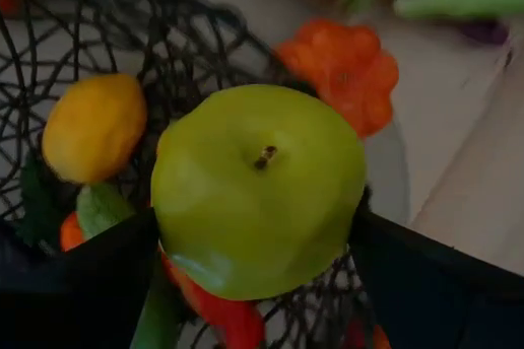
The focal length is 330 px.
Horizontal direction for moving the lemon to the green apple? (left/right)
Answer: Right
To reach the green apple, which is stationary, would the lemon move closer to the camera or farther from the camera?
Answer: Closer
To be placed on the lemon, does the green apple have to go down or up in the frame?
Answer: Up
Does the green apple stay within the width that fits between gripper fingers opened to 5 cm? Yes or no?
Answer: No
